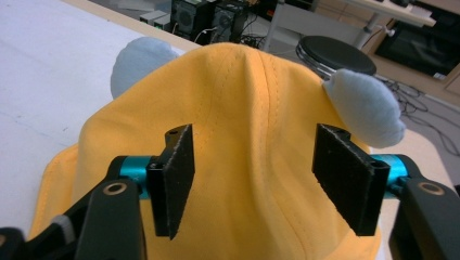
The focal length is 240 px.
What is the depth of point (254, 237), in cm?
10.0
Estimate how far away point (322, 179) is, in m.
0.093
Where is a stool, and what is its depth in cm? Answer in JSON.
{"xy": [328, 55], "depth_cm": 89.3}
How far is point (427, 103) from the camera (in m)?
2.045
